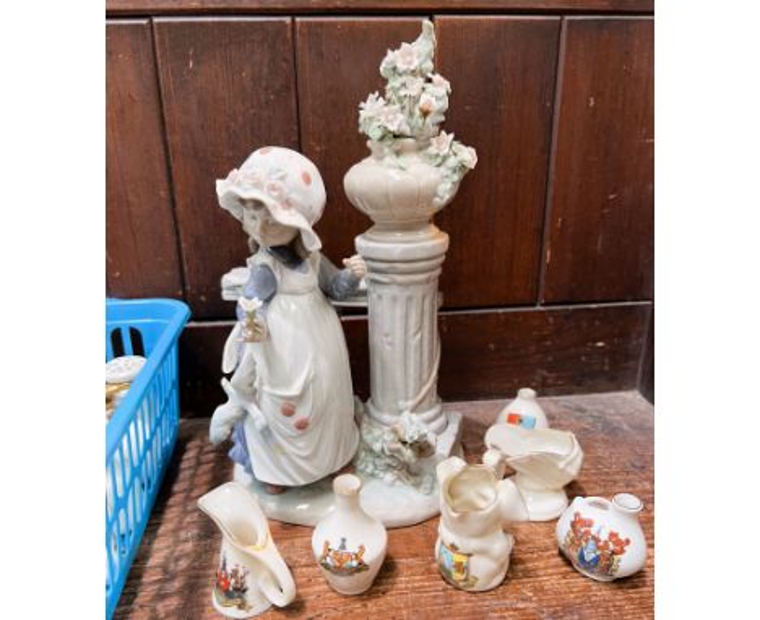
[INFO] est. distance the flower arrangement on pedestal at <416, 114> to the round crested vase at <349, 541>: 24.6 centimetres
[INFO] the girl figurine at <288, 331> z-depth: 46.0 centimetres
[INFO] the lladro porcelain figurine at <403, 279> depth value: 49.0 centimetres
